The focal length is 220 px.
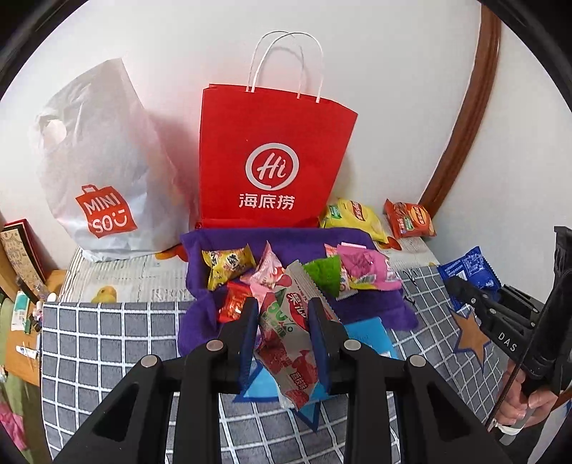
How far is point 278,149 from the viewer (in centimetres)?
30.6

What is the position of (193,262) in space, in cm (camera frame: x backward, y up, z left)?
(-32.1, -2.3, 13.7)

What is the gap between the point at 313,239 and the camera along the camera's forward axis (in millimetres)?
431

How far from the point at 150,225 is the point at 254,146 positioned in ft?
0.643

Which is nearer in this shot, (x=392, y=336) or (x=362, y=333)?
(x=362, y=333)

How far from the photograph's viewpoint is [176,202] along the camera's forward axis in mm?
324

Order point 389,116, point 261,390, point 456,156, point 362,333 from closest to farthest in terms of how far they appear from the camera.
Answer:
point 261,390 → point 362,333 → point 389,116 → point 456,156

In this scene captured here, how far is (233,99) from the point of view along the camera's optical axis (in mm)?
234

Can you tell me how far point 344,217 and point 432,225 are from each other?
358mm

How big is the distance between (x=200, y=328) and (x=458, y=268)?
11.74 inches

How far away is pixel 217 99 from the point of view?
22.8cm

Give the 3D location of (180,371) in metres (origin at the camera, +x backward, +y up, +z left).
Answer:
(-0.065, -0.045, 0.037)

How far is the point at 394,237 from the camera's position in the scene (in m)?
0.548

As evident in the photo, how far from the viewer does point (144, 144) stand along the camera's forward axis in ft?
0.731

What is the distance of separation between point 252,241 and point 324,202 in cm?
15.0

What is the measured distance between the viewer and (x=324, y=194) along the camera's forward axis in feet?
1.254

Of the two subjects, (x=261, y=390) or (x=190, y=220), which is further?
(x=190, y=220)
